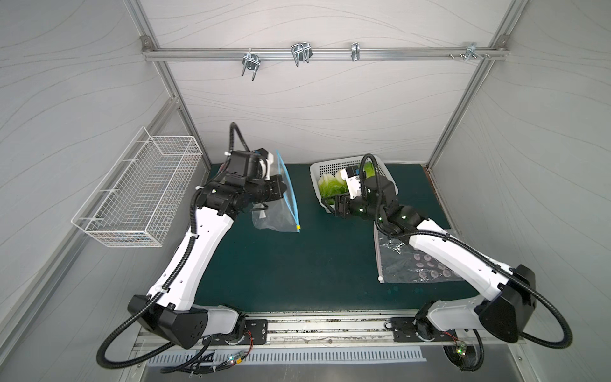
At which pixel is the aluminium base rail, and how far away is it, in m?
(308, 327), 0.765 m
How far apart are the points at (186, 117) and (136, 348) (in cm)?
85.3
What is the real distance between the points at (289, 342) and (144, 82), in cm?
99.0
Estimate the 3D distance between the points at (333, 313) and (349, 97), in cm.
84.2
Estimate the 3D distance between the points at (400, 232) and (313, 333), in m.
0.482
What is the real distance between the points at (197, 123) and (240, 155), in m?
0.697
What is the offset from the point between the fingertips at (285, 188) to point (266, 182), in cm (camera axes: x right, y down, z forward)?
-4.0, -1.8, -9.9
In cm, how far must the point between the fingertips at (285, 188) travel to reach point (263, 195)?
13.6
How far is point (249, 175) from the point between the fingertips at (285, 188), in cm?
19.9
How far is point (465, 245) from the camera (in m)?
0.472
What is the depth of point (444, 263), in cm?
50.4
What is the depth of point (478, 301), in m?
0.511
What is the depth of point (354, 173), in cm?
65.1
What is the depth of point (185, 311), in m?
0.400
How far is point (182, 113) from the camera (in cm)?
98.8
